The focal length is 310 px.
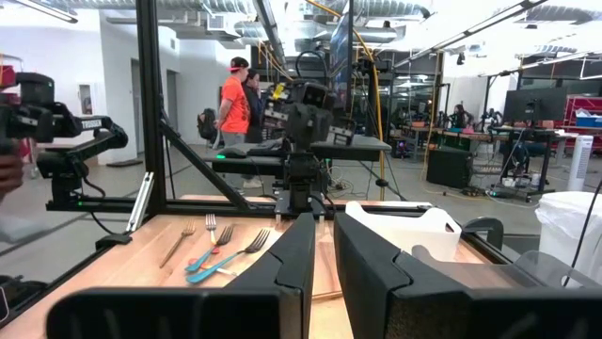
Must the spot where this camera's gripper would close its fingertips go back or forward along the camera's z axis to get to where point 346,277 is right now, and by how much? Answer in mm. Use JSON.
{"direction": "back", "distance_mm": 20}

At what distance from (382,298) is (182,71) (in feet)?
20.232

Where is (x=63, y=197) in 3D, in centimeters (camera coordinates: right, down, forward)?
(-59.5, 6.3, 76.5)

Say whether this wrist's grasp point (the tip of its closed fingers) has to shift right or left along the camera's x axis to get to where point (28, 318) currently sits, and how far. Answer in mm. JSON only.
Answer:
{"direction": "left", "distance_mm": 343}

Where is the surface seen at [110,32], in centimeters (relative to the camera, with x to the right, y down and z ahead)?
(-312.4, -231.8, 502.0)

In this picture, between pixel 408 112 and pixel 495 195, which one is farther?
pixel 408 112

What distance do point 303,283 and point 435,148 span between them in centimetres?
529.7

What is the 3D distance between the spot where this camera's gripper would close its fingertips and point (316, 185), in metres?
0.675

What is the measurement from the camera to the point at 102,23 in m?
4.872

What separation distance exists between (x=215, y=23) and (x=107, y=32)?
1768 millimetres

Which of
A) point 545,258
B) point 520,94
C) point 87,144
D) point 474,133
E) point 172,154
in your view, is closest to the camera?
point 545,258

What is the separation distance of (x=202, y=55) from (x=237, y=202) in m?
5.388

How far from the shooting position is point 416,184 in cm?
475.2

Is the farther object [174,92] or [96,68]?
[174,92]

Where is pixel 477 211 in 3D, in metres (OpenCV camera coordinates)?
(2.051, 0.450, 3.481)

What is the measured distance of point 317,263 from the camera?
1.800 ft

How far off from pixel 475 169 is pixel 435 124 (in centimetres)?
101.4

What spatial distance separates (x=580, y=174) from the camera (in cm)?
400.3

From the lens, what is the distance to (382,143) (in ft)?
4.273

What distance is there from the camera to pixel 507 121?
13.753ft

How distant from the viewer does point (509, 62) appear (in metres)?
4.948

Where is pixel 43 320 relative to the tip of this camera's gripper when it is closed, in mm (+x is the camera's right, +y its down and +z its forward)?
(-323, 163, 262)

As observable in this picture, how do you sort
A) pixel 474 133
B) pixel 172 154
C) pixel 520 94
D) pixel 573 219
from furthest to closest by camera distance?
pixel 474 133 → pixel 520 94 → pixel 573 219 → pixel 172 154

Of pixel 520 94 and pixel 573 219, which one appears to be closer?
pixel 573 219

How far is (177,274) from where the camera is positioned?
19.31 inches

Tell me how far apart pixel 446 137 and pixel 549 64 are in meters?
1.954

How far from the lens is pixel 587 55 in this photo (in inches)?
183.74
